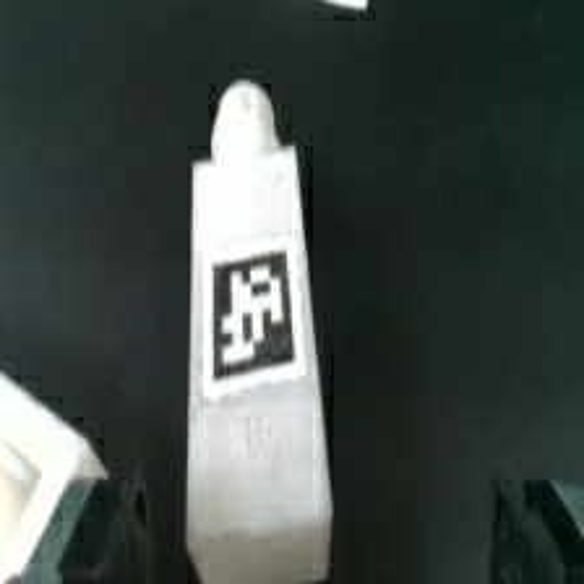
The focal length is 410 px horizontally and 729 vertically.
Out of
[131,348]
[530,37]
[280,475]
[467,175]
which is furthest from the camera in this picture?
[530,37]

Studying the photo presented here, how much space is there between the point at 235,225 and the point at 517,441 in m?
0.089

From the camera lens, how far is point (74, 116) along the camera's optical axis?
0.560ft

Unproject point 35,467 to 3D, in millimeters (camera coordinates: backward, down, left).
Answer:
(-91, 22, 57)

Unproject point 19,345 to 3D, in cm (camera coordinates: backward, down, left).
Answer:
(-13.5, 1.1, 9.0)

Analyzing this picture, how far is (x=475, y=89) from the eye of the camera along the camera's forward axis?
6.75 inches

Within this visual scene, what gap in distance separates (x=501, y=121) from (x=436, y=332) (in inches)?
2.61

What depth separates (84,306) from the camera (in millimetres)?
139

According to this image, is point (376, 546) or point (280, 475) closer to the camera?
point (280, 475)

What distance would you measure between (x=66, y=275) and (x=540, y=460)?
0.510 ft

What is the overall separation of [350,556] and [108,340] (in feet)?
0.280

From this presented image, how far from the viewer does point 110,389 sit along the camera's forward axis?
0.423 ft

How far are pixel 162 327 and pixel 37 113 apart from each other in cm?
8.7

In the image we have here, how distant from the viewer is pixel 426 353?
0.131 m

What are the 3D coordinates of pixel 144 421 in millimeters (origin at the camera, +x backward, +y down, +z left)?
(-125, 23, 46)

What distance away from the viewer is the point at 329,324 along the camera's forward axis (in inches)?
5.33

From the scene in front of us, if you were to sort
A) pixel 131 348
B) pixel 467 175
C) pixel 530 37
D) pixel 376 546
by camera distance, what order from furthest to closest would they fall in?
1. pixel 530 37
2. pixel 467 175
3. pixel 131 348
4. pixel 376 546

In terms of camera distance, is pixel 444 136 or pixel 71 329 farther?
pixel 444 136

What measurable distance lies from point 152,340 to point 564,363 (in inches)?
5.15

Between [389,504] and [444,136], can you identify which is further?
[444,136]

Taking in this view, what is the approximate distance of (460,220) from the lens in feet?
0.487

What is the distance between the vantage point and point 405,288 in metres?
0.139

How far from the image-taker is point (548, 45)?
0.180 metres
